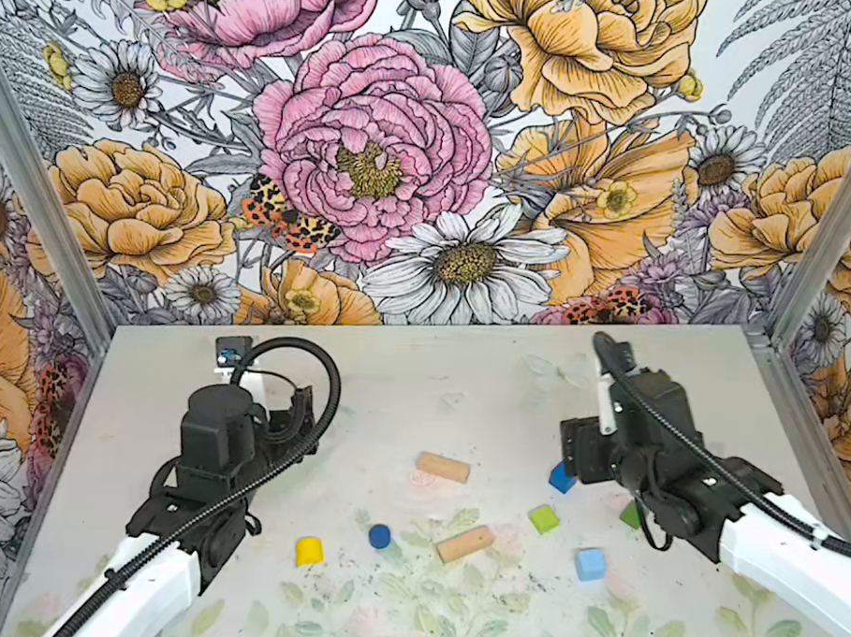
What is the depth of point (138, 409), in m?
1.112
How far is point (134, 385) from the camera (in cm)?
114.3
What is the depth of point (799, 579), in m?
0.527
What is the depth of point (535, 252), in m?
1.147
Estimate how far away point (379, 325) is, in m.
1.253
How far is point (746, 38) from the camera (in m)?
0.904
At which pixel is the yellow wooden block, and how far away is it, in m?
(309, 550), 0.960 m
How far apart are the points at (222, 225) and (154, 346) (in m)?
0.258
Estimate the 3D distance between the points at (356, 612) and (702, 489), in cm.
49.4
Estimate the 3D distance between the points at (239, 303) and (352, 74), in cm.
44.9
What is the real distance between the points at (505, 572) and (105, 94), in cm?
82.6
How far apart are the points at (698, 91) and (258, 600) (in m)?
0.890
